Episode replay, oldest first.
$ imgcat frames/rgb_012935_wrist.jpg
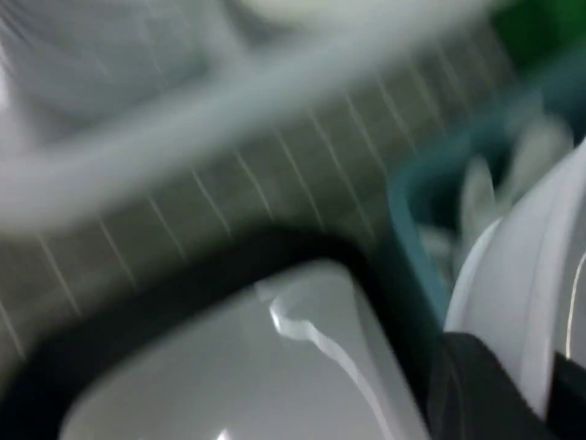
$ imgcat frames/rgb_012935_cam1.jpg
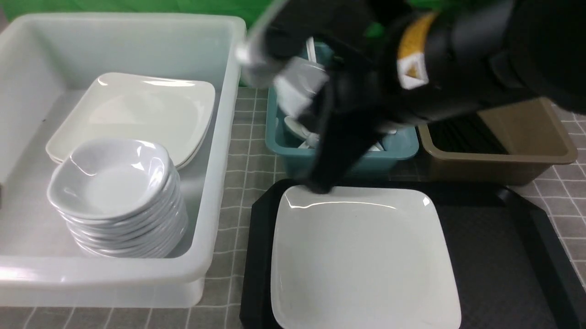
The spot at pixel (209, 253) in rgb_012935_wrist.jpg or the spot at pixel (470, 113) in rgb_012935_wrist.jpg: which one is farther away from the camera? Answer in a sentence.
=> Of the spot at pixel (209, 253) in rgb_012935_wrist.jpg and the spot at pixel (470, 113) in rgb_012935_wrist.jpg, the more distant from the viewpoint is the spot at pixel (470, 113) in rgb_012935_wrist.jpg.
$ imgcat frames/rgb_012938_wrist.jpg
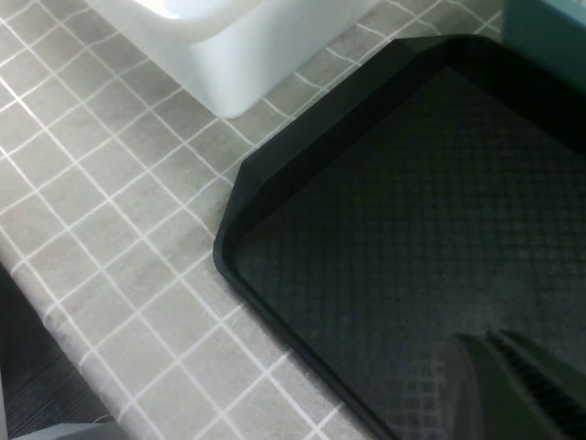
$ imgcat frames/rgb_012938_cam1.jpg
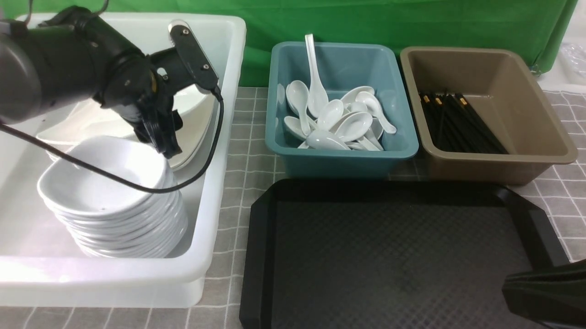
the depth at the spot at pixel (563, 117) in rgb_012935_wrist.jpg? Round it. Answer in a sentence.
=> The spot at pixel (563, 117) in rgb_012935_wrist.jpg is at a depth of 46 centimeters.
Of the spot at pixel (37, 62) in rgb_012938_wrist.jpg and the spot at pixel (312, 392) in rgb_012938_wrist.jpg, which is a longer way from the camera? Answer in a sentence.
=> Looking at the spot at pixel (37, 62) in rgb_012938_wrist.jpg and the spot at pixel (312, 392) in rgb_012938_wrist.jpg, the one further back is the spot at pixel (37, 62) in rgb_012938_wrist.jpg.
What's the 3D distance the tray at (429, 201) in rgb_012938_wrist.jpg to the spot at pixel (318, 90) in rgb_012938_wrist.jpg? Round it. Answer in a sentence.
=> The distance of the tray at (429, 201) in rgb_012938_wrist.jpg from the spot at pixel (318, 90) in rgb_012938_wrist.jpg is about 14 centimeters.
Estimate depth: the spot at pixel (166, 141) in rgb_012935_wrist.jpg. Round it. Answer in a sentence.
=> The spot at pixel (166, 141) in rgb_012935_wrist.jpg lies at roughly 26 centimeters from the camera.
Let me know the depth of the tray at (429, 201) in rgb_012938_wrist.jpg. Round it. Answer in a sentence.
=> The tray at (429, 201) in rgb_012938_wrist.jpg sits 43 centimeters from the camera.
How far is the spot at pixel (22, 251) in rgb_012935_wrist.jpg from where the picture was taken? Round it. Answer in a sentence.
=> Seen from the camera, the spot at pixel (22, 251) in rgb_012935_wrist.jpg lies at a depth of 36 centimeters.
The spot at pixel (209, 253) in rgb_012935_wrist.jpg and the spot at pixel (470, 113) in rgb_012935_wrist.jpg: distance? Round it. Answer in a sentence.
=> Measured point to point, the spot at pixel (209, 253) in rgb_012935_wrist.jpg and the spot at pixel (470, 113) in rgb_012935_wrist.jpg are 29 centimeters apart.
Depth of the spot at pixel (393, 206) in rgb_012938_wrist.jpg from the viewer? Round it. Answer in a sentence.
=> The camera sees the spot at pixel (393, 206) in rgb_012938_wrist.jpg at a depth of 43 centimeters.
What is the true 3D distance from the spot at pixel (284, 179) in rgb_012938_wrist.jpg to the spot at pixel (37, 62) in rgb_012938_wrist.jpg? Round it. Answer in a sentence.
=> The spot at pixel (37, 62) in rgb_012938_wrist.jpg lies at a distance from the spot at pixel (284, 179) in rgb_012938_wrist.jpg of about 28 centimeters.
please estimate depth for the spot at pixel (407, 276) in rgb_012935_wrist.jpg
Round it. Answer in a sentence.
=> From the look of it, the spot at pixel (407, 276) in rgb_012935_wrist.jpg is 38 centimeters from the camera.
